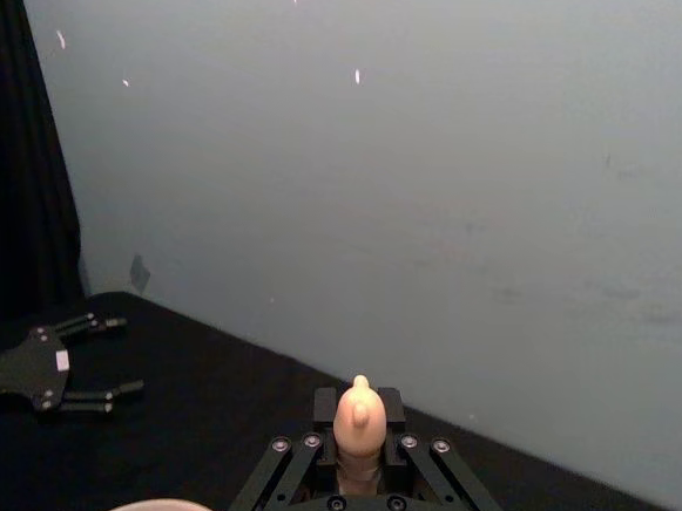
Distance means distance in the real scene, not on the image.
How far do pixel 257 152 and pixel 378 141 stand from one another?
7.00 inches

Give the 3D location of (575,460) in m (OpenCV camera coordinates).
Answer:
(0.221, 0.193, 0.435)

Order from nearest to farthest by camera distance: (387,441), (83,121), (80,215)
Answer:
(387,441) < (83,121) < (80,215)

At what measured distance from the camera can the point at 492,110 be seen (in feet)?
1.319

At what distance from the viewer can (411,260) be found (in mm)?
488

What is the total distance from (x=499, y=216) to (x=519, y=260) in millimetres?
44

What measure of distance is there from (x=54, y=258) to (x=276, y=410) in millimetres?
652

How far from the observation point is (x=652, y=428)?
0.389 metres

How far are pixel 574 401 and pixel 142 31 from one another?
28.06 inches

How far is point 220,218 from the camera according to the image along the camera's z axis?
25.74 inches

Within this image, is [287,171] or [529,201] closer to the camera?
[529,201]

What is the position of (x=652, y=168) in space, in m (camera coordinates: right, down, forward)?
(0.232, -0.065, 0.344)

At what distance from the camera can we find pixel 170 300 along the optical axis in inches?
31.02

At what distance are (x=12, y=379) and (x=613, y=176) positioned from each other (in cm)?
49.1

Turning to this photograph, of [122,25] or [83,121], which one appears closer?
[122,25]

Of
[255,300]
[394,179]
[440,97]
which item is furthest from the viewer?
[255,300]

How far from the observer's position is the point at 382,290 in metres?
0.519

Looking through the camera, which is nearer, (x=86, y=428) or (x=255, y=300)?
(x=86, y=428)

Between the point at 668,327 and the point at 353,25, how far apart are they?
389 millimetres

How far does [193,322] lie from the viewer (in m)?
0.734

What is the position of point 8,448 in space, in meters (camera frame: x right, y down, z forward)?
(-0.337, 0.196, 0.460)

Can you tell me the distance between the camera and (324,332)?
58.8 centimetres

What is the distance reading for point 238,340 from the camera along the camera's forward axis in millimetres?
675
